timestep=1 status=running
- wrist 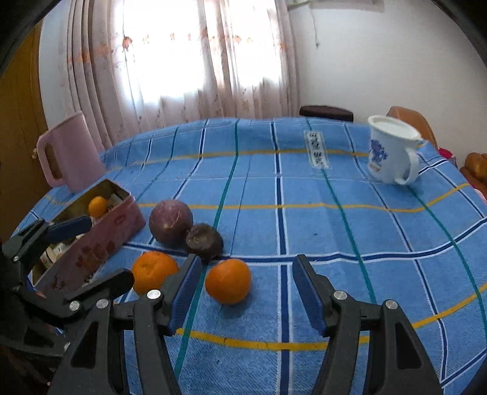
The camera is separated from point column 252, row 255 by seventeen centimetres.
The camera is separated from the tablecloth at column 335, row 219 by nineteen centimetres.
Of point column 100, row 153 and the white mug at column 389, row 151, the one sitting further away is point column 100, row 153.
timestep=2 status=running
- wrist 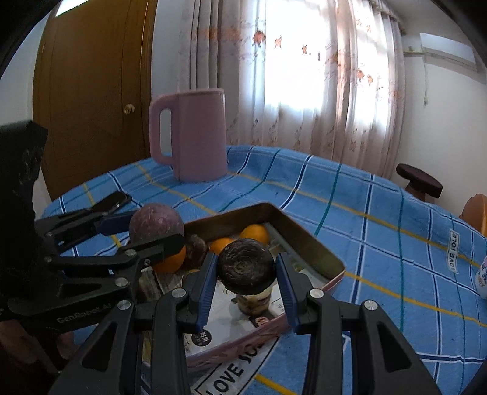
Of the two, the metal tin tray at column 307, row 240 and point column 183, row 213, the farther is point column 183, row 213.
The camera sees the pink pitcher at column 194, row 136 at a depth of thirty-seven centimetres.
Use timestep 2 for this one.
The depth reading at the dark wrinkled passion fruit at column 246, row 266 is eleven centimetres.
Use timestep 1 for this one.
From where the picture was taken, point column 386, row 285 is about twelve centimetres away.
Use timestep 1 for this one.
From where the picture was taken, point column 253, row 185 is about twenty-seven centimetres away.
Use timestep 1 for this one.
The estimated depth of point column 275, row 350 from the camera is ten centimetres.
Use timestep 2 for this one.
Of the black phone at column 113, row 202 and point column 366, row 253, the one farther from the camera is the black phone at column 113, row 202.
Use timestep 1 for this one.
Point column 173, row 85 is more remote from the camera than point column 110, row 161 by fifty-five centimetres.
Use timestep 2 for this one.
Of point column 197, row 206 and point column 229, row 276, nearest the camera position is point column 229, row 276.
